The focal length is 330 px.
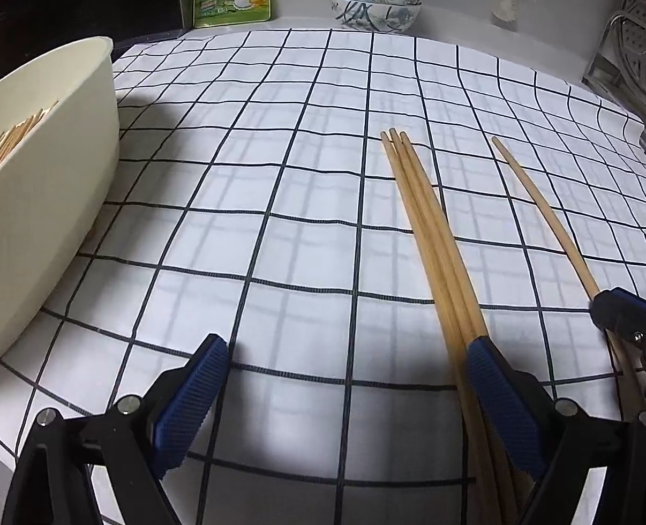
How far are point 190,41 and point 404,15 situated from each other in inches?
10.16

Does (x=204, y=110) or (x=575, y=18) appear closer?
(x=204, y=110)

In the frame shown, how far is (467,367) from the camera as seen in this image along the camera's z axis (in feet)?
0.392

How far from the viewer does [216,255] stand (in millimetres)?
150

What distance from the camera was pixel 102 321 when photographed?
0.127 meters

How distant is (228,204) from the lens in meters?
0.169

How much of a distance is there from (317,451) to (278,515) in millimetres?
29

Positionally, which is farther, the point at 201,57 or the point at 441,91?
the point at 201,57

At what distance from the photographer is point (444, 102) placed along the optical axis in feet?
0.802

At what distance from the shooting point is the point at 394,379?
12.0cm

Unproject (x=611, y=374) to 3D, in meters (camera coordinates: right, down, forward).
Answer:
(0.146, 0.061, 0.112)

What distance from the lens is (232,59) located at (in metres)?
0.278

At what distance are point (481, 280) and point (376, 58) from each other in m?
0.258

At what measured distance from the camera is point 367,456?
10.3 cm

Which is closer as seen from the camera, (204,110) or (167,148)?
(167,148)

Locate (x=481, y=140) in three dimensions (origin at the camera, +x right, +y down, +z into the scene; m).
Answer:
(0.119, -0.092, 0.215)

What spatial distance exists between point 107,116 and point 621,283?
328 millimetres

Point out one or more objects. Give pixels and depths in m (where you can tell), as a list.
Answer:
- cloth [295,190]: 0.176 m
- basin [27,190]
